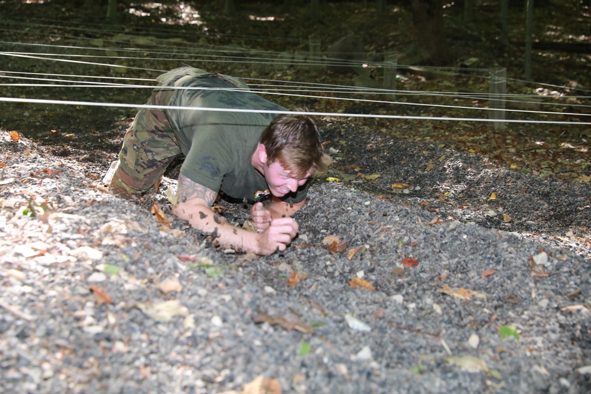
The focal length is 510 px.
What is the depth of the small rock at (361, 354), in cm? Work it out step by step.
Edges: (350, 356), (372, 356)
Physical span ≈ 9.6 cm
Span in pixels = 372 − 350 = 22 px
Depth = focal length × physical span ÷ span in pixels = 510 × 9.6 ÷ 22 = 222.5 cm
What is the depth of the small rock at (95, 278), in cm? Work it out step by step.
Edges: (87, 277), (106, 277)
Physical span ≈ 9.2 cm
Span in pixels = 106 − 87 = 19 px
Depth = focal length × physical span ÷ span in pixels = 510 × 9.2 ÷ 19 = 246.9 cm
